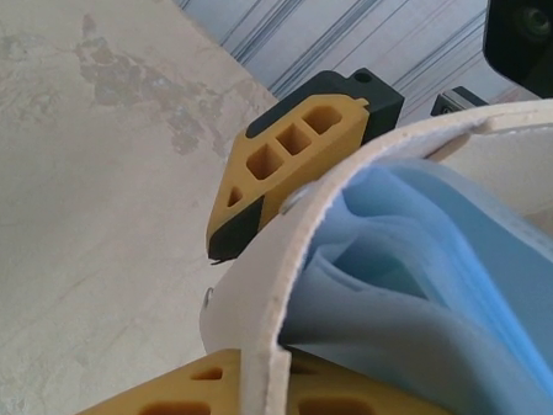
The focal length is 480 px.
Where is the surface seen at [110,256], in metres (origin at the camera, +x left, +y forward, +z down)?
(0.122, 0.346, 0.036)

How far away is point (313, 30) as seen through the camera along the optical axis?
0.65 metres

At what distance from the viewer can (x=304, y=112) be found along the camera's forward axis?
156mm

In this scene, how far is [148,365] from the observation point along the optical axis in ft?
1.06

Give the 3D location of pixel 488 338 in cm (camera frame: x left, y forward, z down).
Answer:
(-2.8, 6.5, 1.7)

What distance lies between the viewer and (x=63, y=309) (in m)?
0.30

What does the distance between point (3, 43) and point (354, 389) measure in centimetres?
41.5

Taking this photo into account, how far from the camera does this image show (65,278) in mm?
314

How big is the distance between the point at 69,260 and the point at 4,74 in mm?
163

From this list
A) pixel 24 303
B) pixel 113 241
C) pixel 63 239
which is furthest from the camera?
pixel 113 241

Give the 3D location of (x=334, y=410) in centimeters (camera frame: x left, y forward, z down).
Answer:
(-0.9, 7.3, 3.0)

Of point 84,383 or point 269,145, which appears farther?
point 84,383

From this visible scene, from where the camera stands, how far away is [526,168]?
10.0 centimetres

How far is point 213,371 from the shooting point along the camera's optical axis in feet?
0.27

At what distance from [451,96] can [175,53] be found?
425 mm

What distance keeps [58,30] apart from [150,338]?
0.29 meters

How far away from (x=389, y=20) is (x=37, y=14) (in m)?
0.42

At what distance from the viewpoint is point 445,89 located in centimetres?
65.9

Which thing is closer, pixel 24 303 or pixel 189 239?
pixel 24 303

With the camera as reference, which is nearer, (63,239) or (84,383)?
(84,383)

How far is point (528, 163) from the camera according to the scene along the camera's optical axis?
0.323ft

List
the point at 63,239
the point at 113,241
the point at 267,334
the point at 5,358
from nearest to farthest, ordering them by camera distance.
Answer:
the point at 267,334
the point at 5,358
the point at 63,239
the point at 113,241

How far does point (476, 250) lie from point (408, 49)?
612mm
